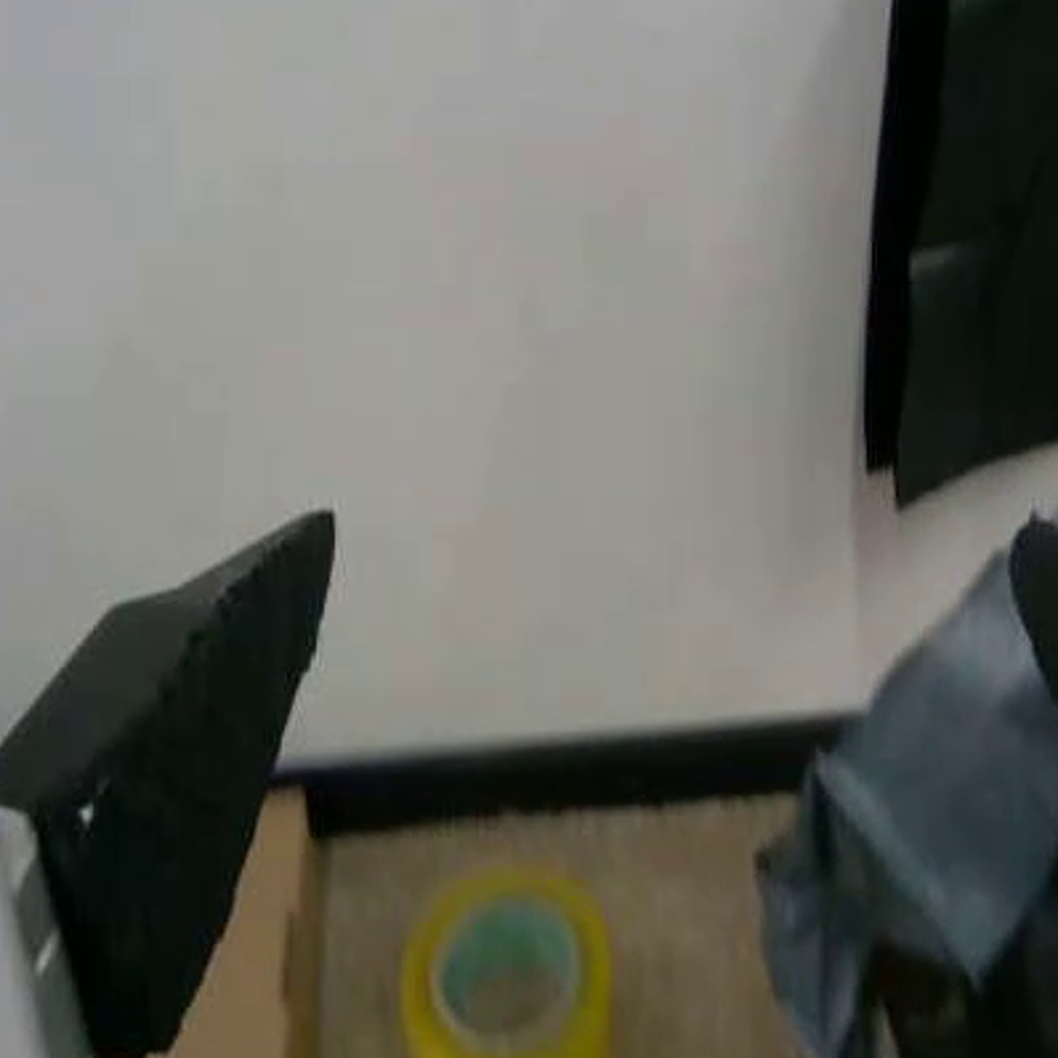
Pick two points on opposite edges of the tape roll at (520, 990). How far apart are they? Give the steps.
True size ~ 11.9 cm
Edge pixels: (402, 990), (610, 990)
Apparent size = 610 - 402 = 208 px
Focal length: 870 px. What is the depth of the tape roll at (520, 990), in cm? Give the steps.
Depth = focal length * true size / apparent size = 870 * 11.9 / 208 = 49.8 cm
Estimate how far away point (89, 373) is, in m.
0.481
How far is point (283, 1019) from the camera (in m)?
0.455
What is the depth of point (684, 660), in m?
0.600
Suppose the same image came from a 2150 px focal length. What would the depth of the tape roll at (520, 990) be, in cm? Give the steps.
Depth = focal length * true size / apparent size = 2150 * 11.9 / 208 = 123.0 cm
